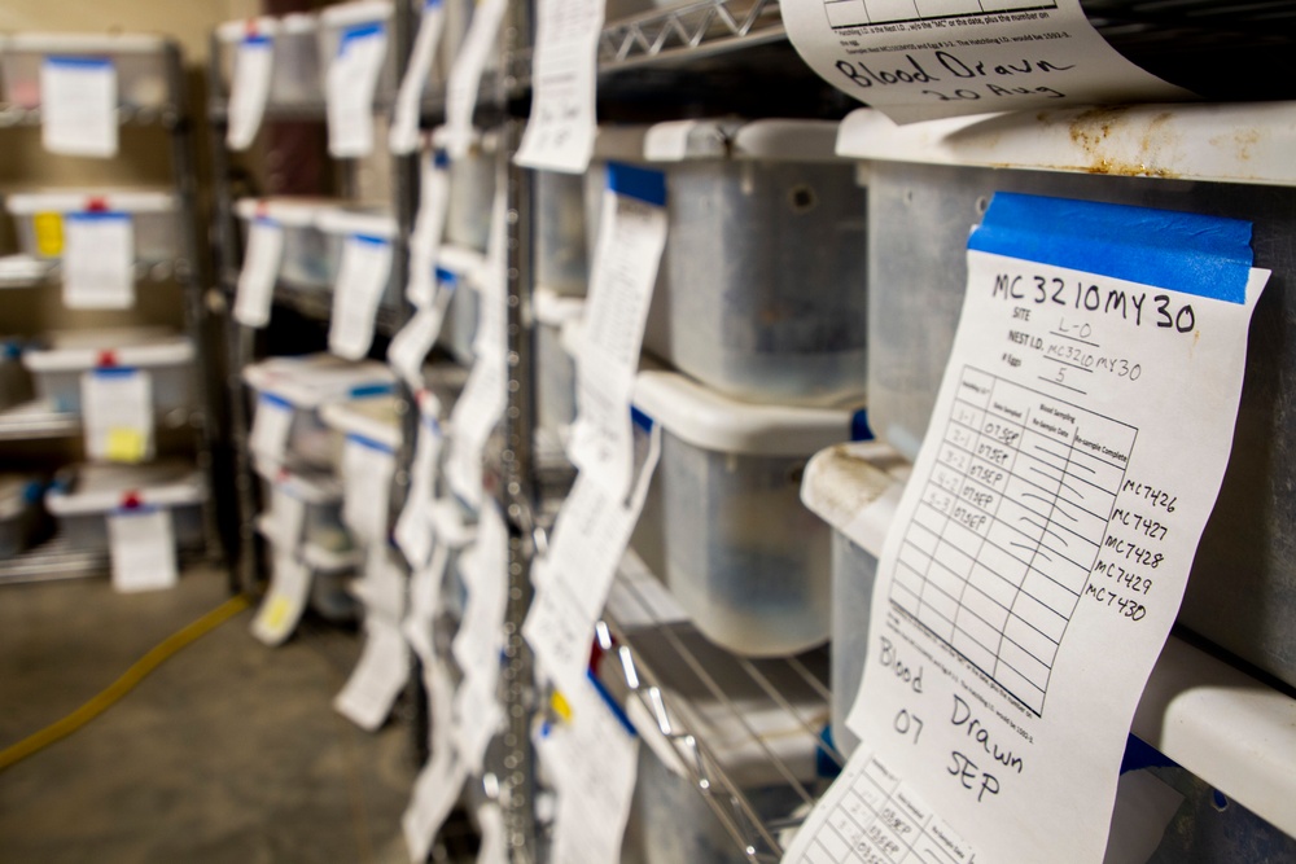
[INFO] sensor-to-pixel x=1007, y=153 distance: 74.1cm
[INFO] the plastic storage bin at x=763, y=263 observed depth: 99.9cm
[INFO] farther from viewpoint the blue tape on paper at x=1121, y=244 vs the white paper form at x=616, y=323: the white paper form
